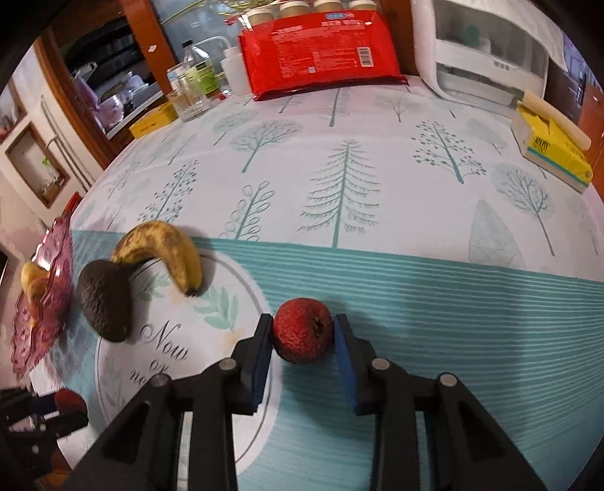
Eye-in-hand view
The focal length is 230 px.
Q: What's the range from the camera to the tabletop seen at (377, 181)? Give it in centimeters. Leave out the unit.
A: 18.9
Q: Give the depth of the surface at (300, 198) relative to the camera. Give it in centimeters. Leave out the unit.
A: 19.5
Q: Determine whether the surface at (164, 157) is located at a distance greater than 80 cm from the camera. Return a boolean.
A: False
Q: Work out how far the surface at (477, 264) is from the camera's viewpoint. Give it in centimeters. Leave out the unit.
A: 13.2
